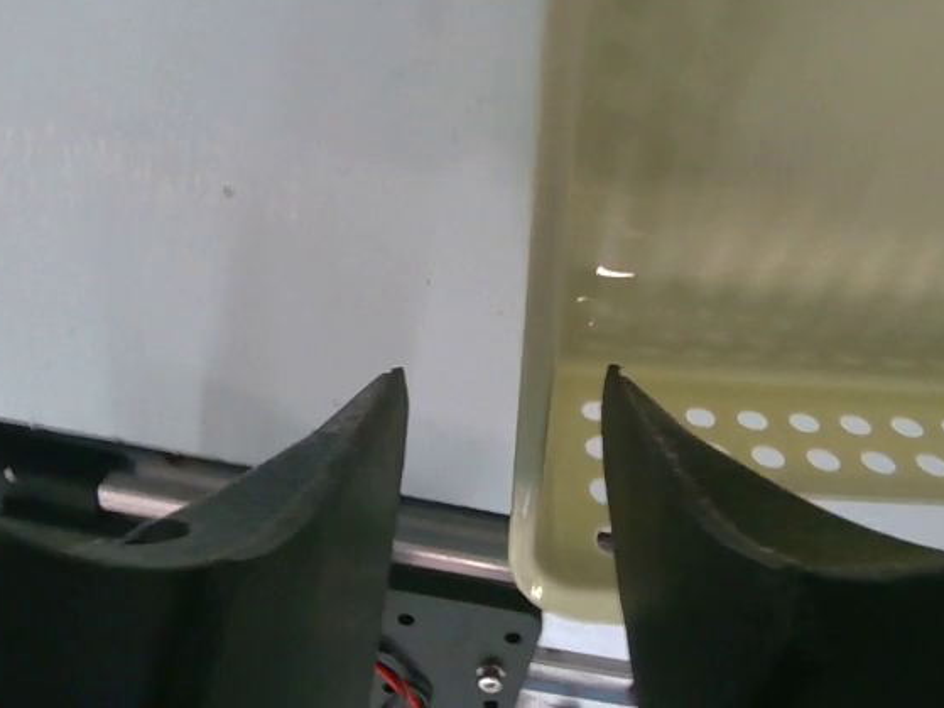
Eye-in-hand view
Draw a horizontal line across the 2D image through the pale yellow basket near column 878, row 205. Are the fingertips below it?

Yes.

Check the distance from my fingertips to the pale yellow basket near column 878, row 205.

I estimate 127 millimetres.

